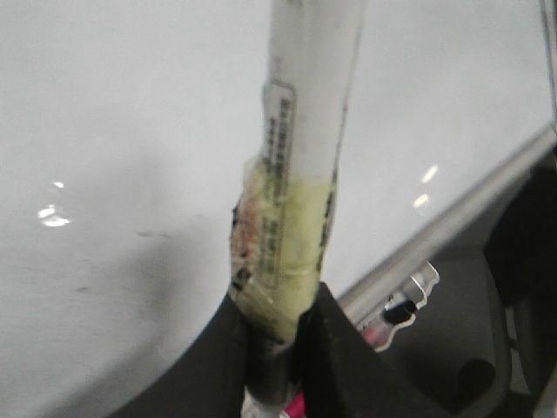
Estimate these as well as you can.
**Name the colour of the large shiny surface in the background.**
White or pale grey

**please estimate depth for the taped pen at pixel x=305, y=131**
Looking through the camera, the taped pen at pixel x=305, y=131 is about 7.3 cm away.

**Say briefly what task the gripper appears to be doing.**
Holding or moving a slender object

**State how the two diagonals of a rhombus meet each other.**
The diagonals of a rhombus bisect each other at right angles.

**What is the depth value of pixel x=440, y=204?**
The camera sees pixel x=440, y=204 at a depth of 28.3 cm.

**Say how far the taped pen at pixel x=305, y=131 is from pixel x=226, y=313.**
The estimated distance from pixel x=226, y=313 to the taped pen at pixel x=305, y=131 is 4.5 cm.

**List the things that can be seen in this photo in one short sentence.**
There is a white and yellow stick-shaped object with a printed label, dark gripper fingertips, a shiny white surface, and some pink and silvery items beyond its edge.

